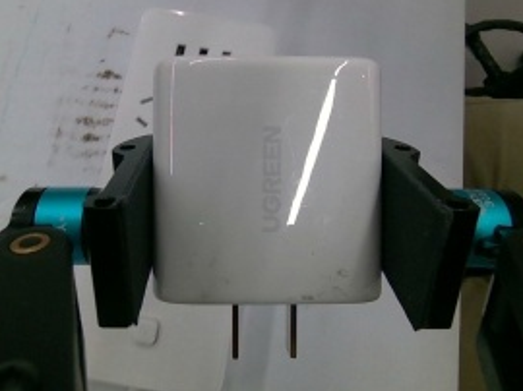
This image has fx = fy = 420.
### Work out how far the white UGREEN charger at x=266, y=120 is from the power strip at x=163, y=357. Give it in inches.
6.2

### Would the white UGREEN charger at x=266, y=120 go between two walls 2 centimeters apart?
Nope

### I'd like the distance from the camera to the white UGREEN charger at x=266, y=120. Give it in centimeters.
9.5

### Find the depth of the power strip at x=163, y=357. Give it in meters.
0.206

